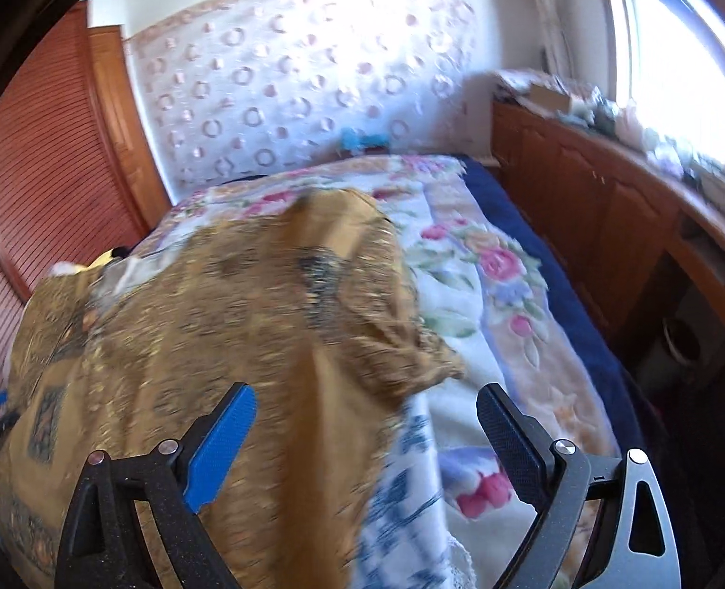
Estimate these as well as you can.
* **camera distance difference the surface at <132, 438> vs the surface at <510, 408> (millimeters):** 88
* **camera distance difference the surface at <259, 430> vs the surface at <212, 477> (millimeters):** 120
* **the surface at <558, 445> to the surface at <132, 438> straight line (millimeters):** 289
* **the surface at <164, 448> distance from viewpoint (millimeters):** 61
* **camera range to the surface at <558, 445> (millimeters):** 61
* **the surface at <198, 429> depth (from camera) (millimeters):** 73
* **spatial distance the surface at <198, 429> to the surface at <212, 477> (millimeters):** 16
